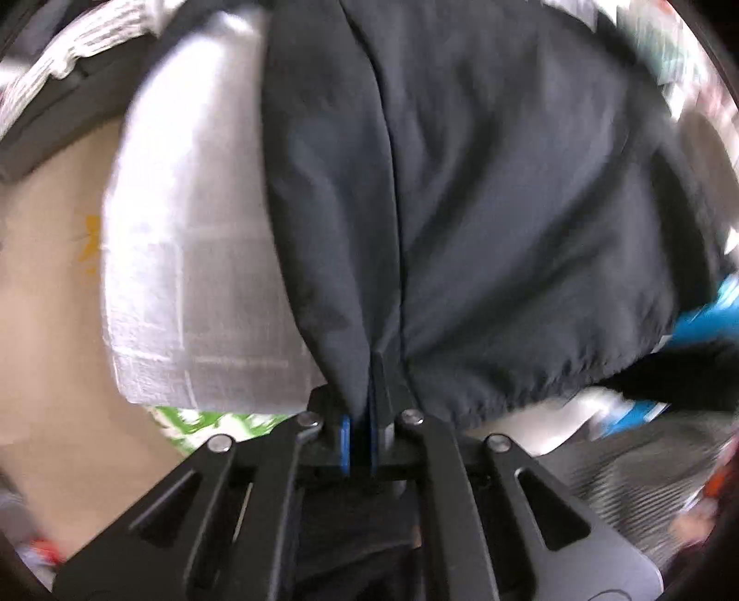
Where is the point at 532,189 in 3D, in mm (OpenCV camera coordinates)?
(101, -62, 136)

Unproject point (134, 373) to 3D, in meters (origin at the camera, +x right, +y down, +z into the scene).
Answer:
(-0.181, 0.063, 0.168)

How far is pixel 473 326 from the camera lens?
0.488 feet

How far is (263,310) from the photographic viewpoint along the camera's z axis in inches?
6.73

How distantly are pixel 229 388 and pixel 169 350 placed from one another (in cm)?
5.4

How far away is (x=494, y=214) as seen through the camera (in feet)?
0.444

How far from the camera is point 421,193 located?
13.3cm

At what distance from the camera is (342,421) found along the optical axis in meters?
0.086

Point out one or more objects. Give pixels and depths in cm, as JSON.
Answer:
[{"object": "black coat", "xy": [485, 208], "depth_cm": 13.4}, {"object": "bed", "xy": [185, 231], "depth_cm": 15.7}]

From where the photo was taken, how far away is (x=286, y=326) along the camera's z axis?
174mm

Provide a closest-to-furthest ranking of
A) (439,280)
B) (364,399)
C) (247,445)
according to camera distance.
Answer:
(247,445)
(364,399)
(439,280)

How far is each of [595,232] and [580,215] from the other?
16mm

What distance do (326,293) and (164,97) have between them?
0.636 feet

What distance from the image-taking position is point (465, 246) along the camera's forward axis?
137 millimetres

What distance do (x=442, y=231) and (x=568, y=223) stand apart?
94 millimetres

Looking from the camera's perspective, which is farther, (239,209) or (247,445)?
(239,209)

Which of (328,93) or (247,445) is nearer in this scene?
(247,445)

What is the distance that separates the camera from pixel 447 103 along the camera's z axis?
0.410ft
